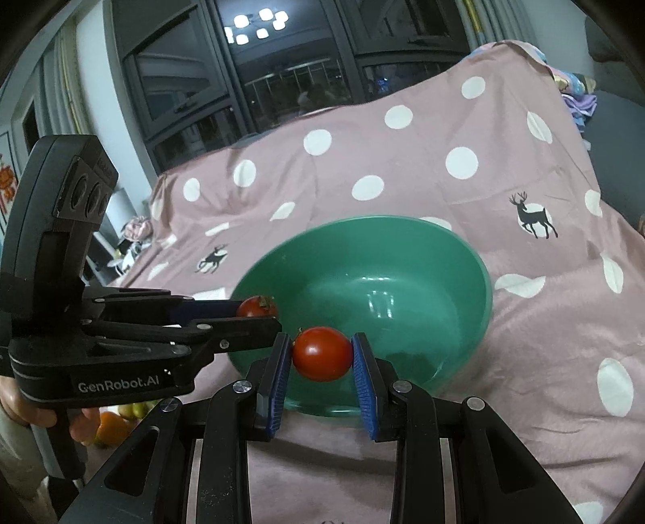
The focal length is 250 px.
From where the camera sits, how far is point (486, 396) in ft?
0.470

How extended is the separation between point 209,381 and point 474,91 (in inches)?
26.56

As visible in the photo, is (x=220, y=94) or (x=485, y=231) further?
(x=220, y=94)

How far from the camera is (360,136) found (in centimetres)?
49.7

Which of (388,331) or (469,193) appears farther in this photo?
(469,193)

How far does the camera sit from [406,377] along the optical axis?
0.183 meters

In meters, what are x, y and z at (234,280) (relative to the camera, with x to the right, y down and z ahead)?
(-0.139, 0.007, 0.386)

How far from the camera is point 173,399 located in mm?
66

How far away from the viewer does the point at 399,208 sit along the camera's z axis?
0.413 metres

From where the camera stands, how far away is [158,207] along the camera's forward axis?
63.9 centimetres

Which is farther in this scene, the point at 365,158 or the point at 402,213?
the point at 365,158

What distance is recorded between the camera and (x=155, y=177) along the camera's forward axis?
1.192 m

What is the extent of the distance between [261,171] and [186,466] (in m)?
0.623

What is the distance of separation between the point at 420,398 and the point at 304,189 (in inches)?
21.27

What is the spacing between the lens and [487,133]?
33.8 cm

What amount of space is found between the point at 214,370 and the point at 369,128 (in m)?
0.552

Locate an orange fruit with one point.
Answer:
(111, 429)

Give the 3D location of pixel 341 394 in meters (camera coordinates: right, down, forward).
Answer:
(0.017, 0.097, 0.187)
